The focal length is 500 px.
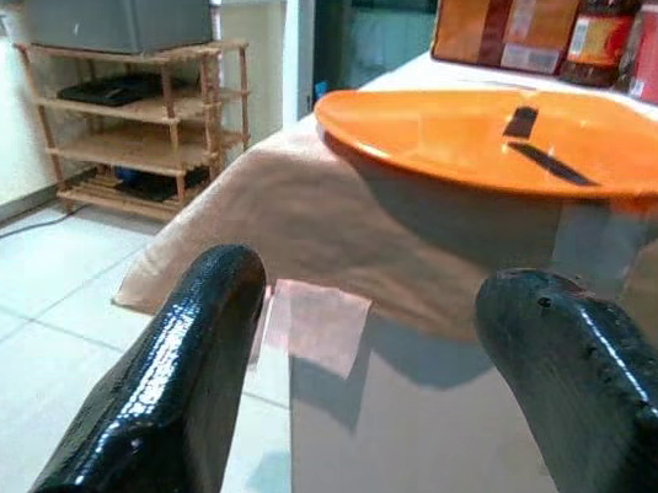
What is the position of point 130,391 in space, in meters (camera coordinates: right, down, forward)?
(-0.024, 0.018, 0.062)

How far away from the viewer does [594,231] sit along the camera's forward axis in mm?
247

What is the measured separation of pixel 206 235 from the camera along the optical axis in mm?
327

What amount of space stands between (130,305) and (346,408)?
0.630 feet

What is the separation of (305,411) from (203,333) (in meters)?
0.389

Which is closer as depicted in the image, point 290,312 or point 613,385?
point 613,385

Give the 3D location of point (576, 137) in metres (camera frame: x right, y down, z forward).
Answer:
(0.172, -0.076, 0.338)

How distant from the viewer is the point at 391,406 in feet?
1.281

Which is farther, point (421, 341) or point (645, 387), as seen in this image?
point (421, 341)

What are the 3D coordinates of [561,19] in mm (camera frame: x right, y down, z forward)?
(282, -276, 593)

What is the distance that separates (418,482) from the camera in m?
0.423

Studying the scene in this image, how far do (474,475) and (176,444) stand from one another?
394 mm

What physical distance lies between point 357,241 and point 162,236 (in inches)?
5.38

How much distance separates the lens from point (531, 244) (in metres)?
0.260

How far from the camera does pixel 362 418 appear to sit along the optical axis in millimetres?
411

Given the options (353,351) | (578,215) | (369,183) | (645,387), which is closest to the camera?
(645,387)

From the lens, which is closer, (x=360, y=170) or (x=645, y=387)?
(x=645, y=387)

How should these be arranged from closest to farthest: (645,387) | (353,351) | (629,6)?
(645,387) → (353,351) → (629,6)

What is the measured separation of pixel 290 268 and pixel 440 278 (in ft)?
0.331

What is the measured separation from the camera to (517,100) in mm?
410

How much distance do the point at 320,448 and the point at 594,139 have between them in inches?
13.44

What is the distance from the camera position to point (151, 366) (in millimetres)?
64

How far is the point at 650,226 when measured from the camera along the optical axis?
23.8 centimetres
